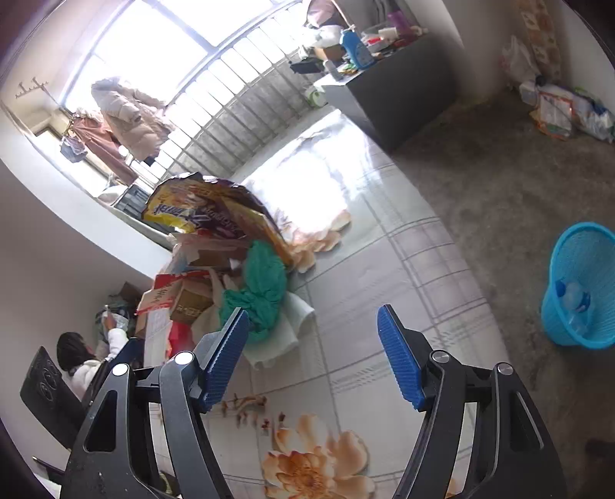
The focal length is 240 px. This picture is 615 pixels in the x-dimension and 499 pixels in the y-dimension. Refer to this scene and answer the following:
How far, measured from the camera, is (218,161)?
206.1 centimetres

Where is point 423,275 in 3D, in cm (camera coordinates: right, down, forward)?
(8.8, 1.9, 17.5)

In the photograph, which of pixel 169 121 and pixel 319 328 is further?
pixel 169 121

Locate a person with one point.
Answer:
(88, 365)

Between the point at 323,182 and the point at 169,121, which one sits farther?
the point at 169,121

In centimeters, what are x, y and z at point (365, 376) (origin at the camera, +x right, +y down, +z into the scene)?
(3.8, 9.5, 15.8)

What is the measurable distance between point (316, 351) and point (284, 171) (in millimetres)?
315

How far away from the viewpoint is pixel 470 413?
3.97 inches

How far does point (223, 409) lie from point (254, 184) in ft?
1.31

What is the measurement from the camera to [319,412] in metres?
0.16

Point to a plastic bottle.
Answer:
[573, 296]

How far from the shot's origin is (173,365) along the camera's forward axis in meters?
0.06

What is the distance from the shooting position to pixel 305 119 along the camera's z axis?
6.080 feet

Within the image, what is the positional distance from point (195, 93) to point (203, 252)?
2.09m

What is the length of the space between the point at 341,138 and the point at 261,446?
428mm

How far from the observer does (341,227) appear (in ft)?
0.82

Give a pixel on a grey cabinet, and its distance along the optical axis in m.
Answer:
[388, 88], 0.752 m

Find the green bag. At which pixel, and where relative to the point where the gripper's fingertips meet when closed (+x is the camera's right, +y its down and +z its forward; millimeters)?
(265, 292), offset (-50, 4, 98)

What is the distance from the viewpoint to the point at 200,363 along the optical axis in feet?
0.23

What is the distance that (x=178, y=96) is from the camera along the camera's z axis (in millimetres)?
1491
